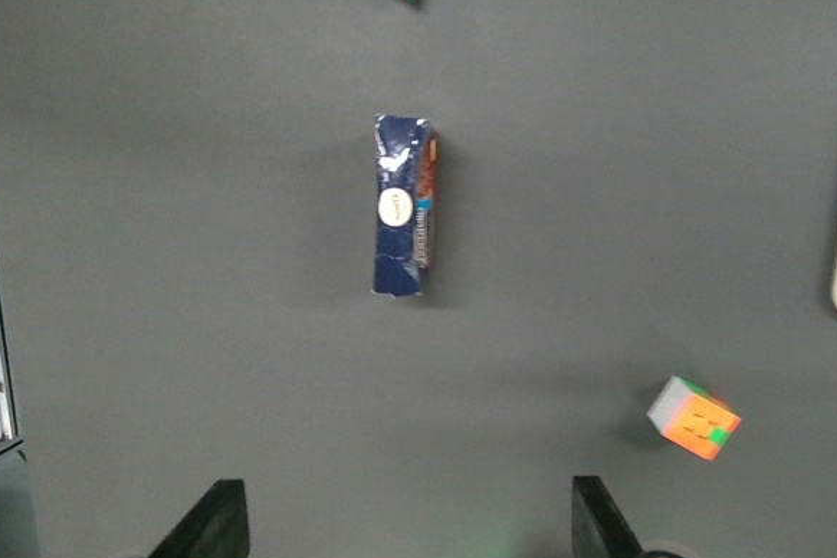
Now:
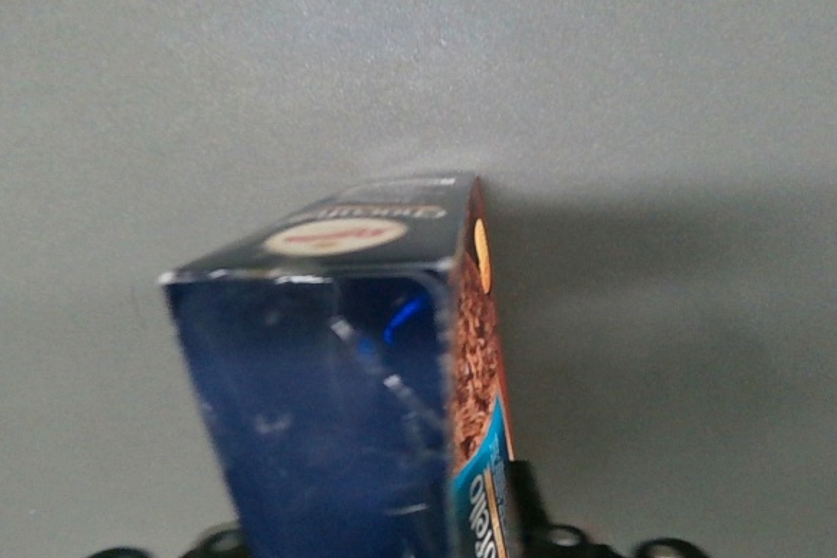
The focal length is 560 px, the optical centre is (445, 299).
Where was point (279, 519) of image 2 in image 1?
moved
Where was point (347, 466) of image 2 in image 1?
moved
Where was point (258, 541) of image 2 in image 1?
on the gripper
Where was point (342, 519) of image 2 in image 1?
on the gripper
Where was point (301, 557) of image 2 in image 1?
on the gripper
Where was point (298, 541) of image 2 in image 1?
on the gripper
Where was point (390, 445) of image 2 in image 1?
moved
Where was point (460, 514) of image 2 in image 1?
on the gripper
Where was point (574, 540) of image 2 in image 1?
on the gripper
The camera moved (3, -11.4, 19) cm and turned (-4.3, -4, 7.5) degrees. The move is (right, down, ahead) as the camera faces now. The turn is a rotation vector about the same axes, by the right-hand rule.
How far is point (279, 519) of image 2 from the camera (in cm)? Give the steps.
In image 1: it moved, so can't triangulate
Depth ≈ 8.5 cm
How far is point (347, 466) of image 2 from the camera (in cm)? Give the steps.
In image 1: it moved, so can't triangulate
Depth ≈ 8.0 cm
